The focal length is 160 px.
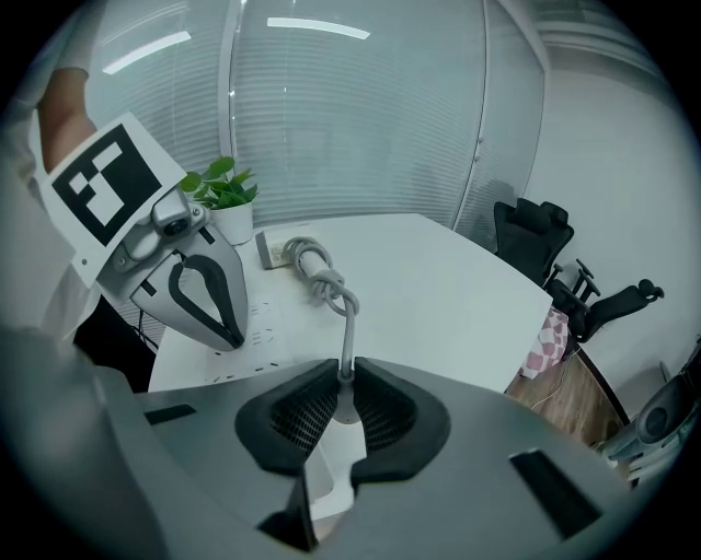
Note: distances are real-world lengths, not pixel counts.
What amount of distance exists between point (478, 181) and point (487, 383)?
3.677ft

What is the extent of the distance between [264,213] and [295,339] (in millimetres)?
509

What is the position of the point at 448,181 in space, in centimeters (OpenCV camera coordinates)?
(50.1, -49.3, 71.2)

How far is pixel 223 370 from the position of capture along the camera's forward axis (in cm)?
12.6

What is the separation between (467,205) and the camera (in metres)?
0.862

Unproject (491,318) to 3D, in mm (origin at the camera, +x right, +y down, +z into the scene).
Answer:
(246, 76, 235)

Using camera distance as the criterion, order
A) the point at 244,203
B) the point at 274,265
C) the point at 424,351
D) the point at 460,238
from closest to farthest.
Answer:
1. the point at 424,351
2. the point at 274,265
3. the point at 244,203
4. the point at 460,238

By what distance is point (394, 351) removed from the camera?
19.2 centimetres

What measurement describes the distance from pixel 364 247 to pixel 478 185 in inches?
38.77

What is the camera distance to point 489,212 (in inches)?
39.72

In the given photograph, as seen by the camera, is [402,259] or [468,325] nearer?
[468,325]

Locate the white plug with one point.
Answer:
[341,439]

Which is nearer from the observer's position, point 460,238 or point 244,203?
point 244,203

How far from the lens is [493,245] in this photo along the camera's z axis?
1372 millimetres

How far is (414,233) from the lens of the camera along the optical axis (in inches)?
19.74

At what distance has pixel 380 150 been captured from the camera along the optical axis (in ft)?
1.720

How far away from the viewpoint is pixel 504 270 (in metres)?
0.367

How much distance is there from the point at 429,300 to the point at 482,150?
1.045 meters
